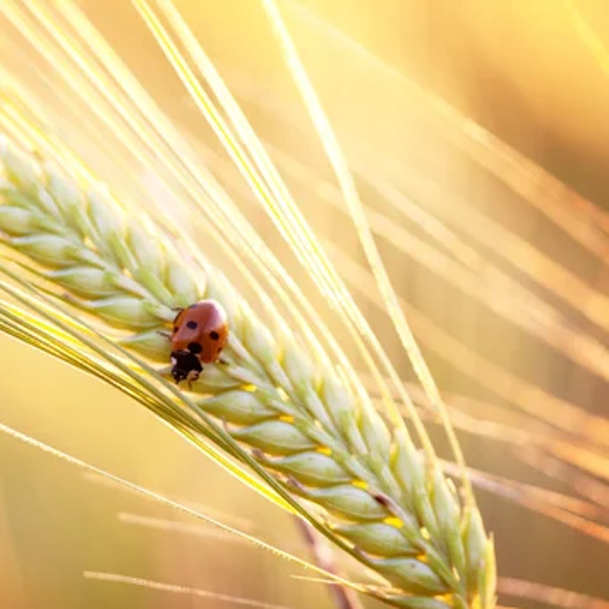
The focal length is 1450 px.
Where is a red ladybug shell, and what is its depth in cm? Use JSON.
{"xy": [201, 330], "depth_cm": 13.3}
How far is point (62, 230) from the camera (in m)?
0.133
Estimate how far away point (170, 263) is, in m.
0.136
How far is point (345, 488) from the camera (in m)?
0.131
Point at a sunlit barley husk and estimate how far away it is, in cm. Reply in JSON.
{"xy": [258, 393], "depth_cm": 13.4}
